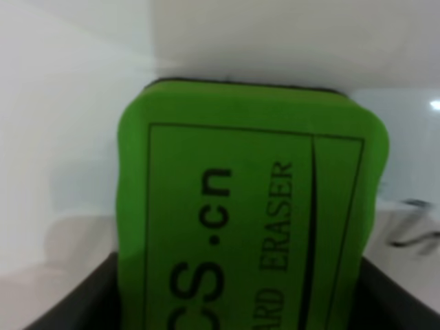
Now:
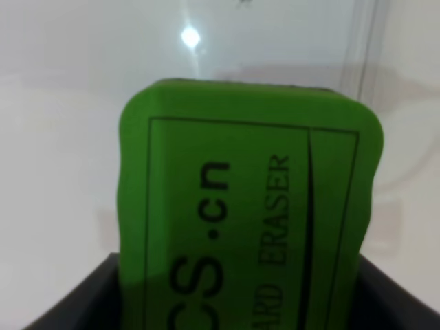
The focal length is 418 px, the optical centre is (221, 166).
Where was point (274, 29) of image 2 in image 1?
out of view
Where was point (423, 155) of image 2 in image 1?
out of view
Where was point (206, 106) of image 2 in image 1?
moved
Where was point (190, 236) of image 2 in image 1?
moved
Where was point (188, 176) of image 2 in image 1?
moved
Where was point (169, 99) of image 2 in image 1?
moved
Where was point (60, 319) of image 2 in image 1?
on the gripper
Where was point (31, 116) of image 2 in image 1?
out of view
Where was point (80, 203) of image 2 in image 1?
out of view
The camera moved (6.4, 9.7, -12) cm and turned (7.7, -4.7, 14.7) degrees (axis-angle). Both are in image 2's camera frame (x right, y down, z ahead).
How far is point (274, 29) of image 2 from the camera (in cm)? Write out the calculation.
Match in image 1: out of view, so can't triangulate
Depth by eye ~ 23.5 cm
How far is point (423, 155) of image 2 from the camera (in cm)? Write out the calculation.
Match in image 1: out of view, so can't triangulate
Depth by eye ~ 25.5 cm
